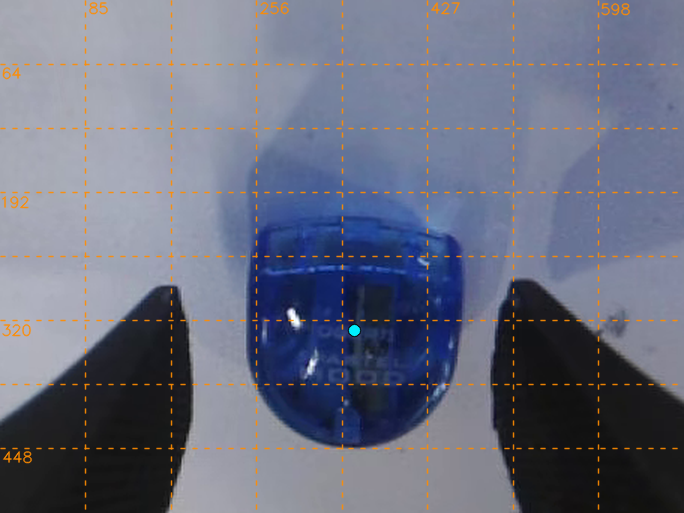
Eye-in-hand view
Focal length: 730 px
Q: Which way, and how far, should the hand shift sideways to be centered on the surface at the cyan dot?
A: 3 mm to the right.
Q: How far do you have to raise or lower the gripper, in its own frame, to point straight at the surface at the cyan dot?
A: 6 mm down.
